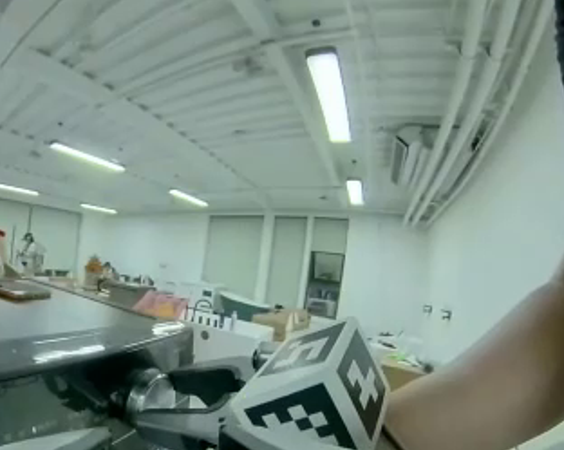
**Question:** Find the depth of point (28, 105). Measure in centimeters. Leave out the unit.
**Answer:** 235.2

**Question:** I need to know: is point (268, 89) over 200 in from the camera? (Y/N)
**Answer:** N

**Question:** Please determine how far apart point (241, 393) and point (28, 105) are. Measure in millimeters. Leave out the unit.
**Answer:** 4061

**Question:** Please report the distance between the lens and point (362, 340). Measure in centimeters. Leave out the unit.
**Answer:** 18.0

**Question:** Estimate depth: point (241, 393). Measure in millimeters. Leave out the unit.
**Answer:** 147

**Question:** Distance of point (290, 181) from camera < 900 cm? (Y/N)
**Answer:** Y

